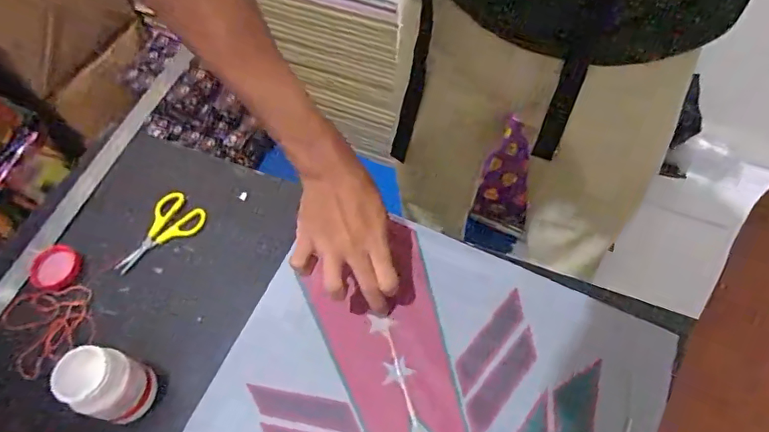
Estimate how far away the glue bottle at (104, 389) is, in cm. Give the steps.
Endpoints: (49, 384), (158, 384)
Real span ≈ 10.3 cm
Span in the image = 158 - 49 = 109 px
Focal length ≈ 490 px
Depth = focal length × real span / span in the image = 490 × 10.3 / 109 = 46.3 cm
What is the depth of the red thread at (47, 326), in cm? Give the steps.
Endpoints: (0, 324), (94, 324)
Real span ≈ 10.6 cm
Span in the image = 94 - 0 = 94 px
Depth = focal length × real span / span in the image = 490 × 10.6 / 94 = 55.3 cm
